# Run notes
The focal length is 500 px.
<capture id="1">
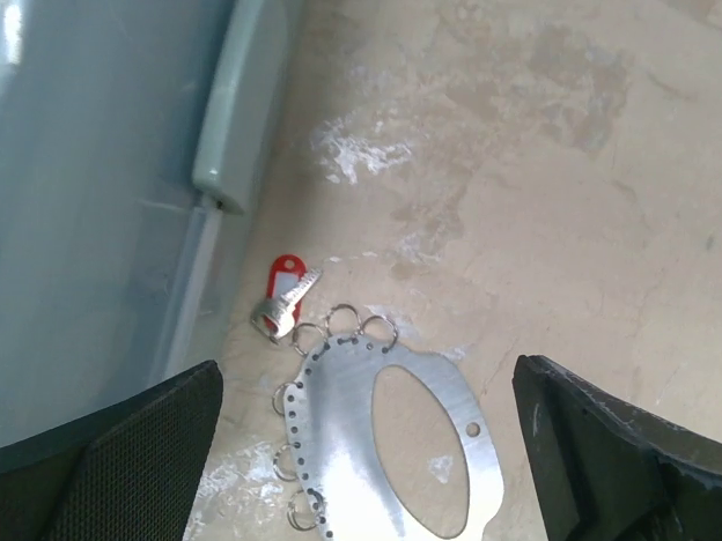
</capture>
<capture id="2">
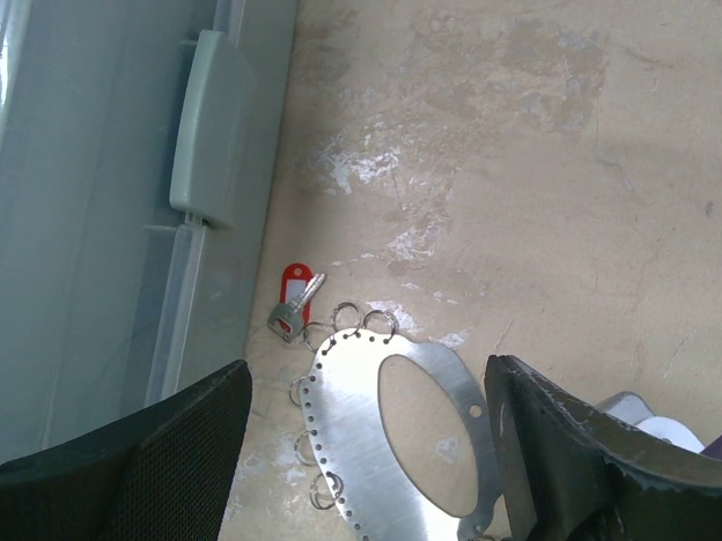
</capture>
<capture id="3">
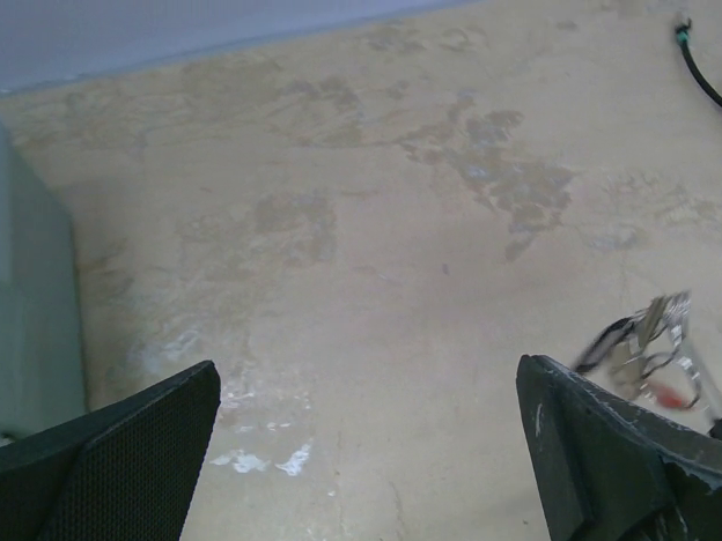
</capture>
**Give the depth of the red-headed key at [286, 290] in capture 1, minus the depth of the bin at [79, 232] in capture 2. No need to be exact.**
5 inches

